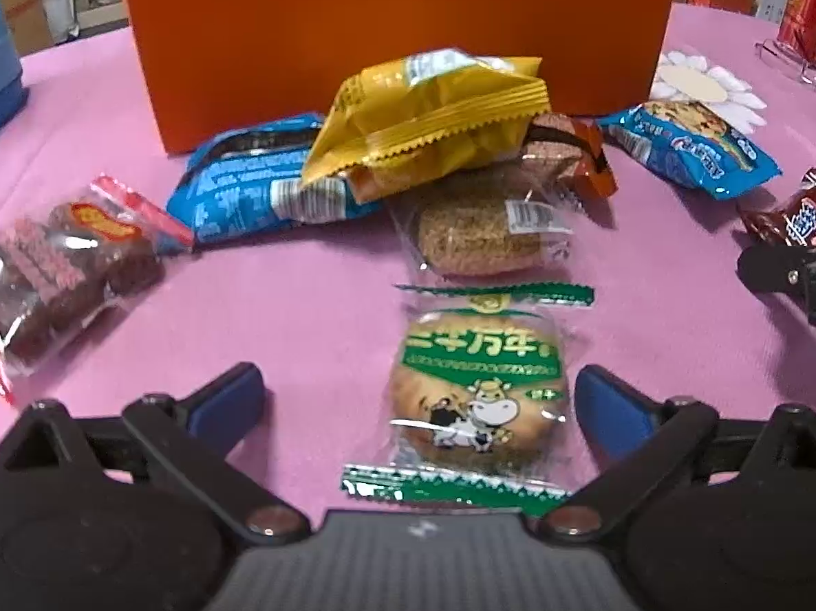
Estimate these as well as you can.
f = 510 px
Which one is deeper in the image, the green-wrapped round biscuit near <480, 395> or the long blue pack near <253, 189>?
The long blue pack is the farther one.
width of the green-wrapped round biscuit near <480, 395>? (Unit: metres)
0.052 metres or so.
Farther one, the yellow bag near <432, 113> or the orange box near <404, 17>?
The orange box.
